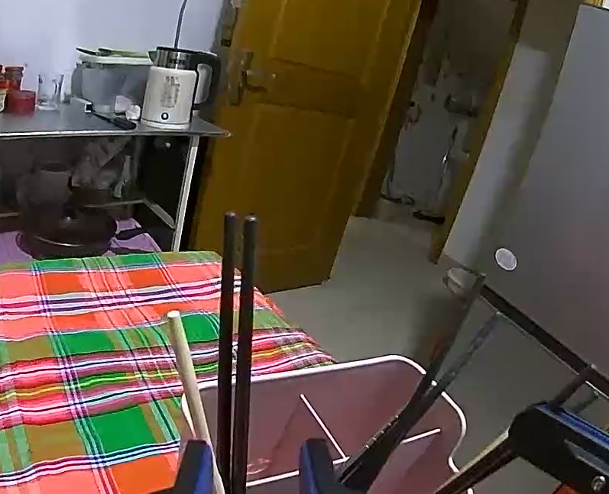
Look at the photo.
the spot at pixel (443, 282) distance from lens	9 feet
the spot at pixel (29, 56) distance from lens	4 feet
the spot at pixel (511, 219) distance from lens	3 feet
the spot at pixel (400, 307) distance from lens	8 feet
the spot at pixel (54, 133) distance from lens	3 feet
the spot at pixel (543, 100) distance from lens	8 feet
